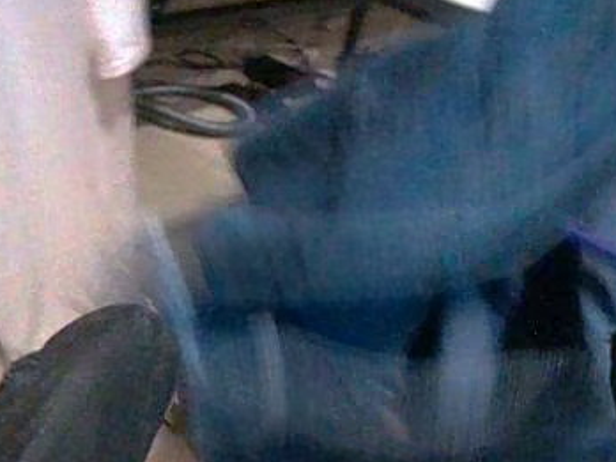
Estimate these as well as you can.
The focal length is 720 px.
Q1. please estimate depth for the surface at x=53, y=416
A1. 6.9 centimetres

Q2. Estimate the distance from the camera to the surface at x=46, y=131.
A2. 87.9 centimetres

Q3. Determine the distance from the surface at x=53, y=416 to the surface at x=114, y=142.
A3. 91.1 centimetres

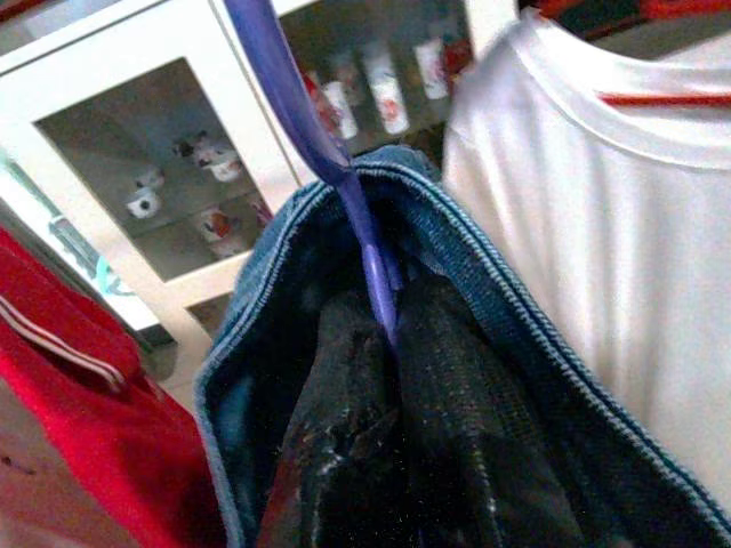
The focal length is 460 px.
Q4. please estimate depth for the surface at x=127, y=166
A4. 85.5 centimetres

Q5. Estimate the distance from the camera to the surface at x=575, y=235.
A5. 30.1 centimetres

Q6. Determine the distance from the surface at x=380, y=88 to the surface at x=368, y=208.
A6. 74.5 centimetres

